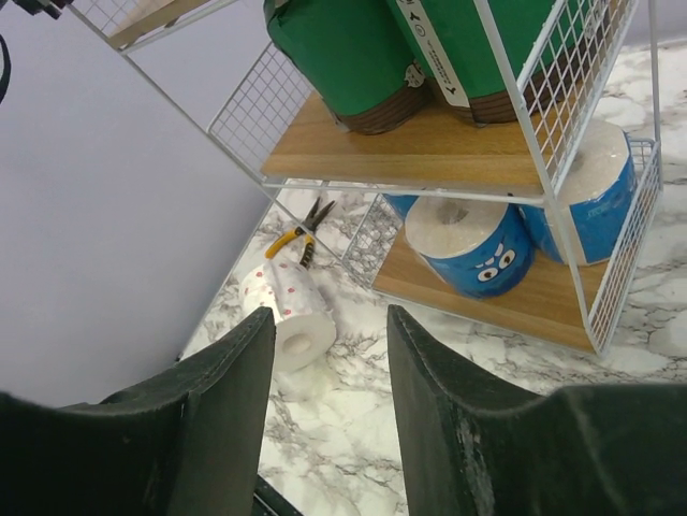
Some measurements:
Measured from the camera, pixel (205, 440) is 0.075 metres away.
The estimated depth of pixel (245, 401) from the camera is 0.102 metres.
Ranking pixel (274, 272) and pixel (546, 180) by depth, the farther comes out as pixel (274, 272).
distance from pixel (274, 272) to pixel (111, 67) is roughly 0.454 metres
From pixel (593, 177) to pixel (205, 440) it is 0.393 metres.
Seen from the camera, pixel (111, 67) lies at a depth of 0.688 metres.
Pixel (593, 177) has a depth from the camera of 0.366 metres.
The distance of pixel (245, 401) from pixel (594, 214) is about 0.368 metres.
